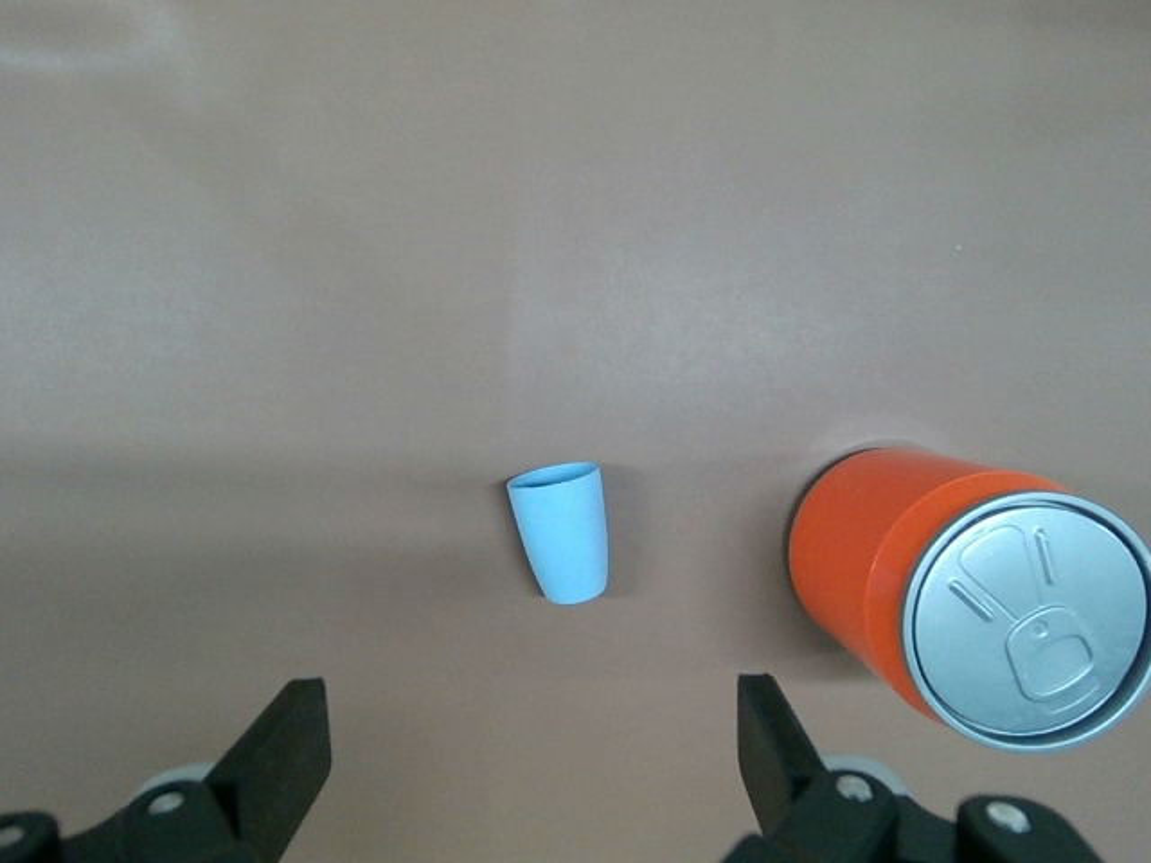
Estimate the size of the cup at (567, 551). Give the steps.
True span ≈ 11.8 cm
Opposite edges: (551, 467), (578, 603)
Span in the image = √((578 - 551)² + (603 - 467)²) = 139 px
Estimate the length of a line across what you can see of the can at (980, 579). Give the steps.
True span ≈ 16.6 cm
Opposite edges: (917, 706), (1033, 475)
Span in the image = √((1033 - 917)² + (706 - 475)²) = 258 px
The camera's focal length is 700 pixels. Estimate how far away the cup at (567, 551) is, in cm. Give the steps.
Depth = focal length · true span / span in the image = 700 · 11.8 / 139 = 59.4 cm
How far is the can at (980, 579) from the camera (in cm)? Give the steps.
Depth = focal length · true span / span in the image = 700 · 16.6 / 258 = 45.0 cm
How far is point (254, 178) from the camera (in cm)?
58.5
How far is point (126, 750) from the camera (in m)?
0.63
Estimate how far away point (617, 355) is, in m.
0.60
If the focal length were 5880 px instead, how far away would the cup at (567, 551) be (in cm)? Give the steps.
Depth = focal length · true span / span in the image = 5880 · 11.8 / 139 = 499.2 cm
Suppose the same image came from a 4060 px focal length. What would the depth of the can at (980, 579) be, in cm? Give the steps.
Depth = focal length · true span / span in the image = 4060 · 16.6 / 258 = 261.2 cm
